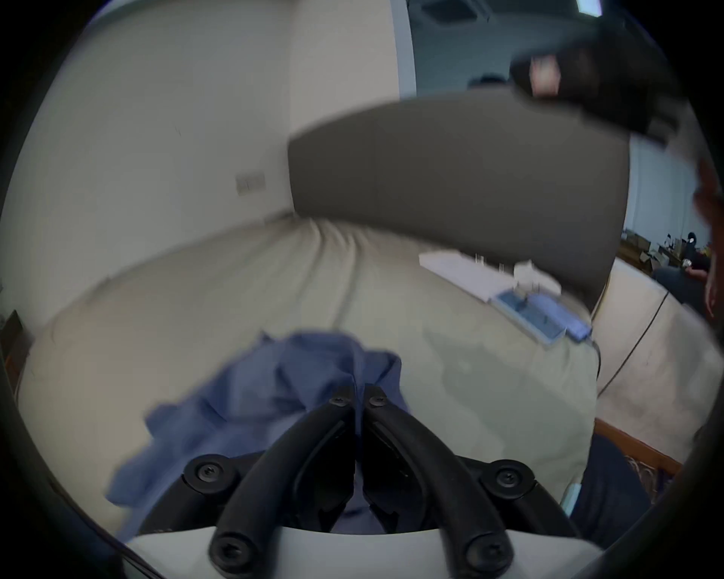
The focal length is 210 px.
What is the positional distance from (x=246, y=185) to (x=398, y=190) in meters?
0.918

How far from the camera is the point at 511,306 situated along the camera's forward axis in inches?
13.73

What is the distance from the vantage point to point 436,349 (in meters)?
0.281

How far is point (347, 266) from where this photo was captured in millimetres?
520

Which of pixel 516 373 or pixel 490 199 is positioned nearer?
pixel 516 373

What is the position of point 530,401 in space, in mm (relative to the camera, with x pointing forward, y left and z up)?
(189, -208, -137)

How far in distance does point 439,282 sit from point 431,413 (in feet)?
0.964

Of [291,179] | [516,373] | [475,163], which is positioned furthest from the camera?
[291,179]

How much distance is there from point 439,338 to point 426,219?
1.416ft

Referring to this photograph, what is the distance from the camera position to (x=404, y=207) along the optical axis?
649 millimetres

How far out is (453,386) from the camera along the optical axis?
0.227 m

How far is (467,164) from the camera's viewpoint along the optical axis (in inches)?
17.57

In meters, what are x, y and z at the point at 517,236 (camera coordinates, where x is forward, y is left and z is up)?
(0.427, -0.379, 0.133)

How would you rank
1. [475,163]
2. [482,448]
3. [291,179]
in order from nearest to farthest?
[482,448] < [475,163] < [291,179]

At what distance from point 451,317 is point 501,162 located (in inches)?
15.62

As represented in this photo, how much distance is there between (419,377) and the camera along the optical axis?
0.243m

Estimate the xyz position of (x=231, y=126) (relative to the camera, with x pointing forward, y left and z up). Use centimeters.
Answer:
(80.7, 72.4, 90.5)

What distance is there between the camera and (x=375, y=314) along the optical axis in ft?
1.171

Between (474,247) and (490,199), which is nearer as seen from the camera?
(490,199)

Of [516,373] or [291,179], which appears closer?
[516,373]

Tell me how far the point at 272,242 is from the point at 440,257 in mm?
585

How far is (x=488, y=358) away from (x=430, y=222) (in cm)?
46.3

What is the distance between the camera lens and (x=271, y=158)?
1.051 m
